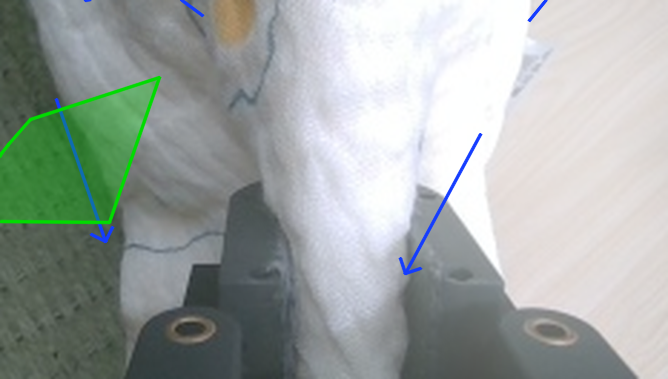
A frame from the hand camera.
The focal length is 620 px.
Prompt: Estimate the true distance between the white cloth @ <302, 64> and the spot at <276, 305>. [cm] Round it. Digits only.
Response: 3

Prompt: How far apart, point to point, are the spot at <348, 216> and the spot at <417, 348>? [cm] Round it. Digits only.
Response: 2

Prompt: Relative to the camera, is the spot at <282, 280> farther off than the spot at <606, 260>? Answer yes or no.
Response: no

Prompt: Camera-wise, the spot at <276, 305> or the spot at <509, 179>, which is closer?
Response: spot at <276, 305>

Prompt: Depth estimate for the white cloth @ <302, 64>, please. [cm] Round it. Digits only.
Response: 8

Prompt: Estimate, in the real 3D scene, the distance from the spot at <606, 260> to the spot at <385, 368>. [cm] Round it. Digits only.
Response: 39

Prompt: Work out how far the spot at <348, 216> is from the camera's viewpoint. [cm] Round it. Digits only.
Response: 8

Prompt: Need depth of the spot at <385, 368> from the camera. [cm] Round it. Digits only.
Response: 9

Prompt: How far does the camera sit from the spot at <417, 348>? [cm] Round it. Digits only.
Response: 8

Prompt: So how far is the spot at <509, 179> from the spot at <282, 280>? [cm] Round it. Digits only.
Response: 37

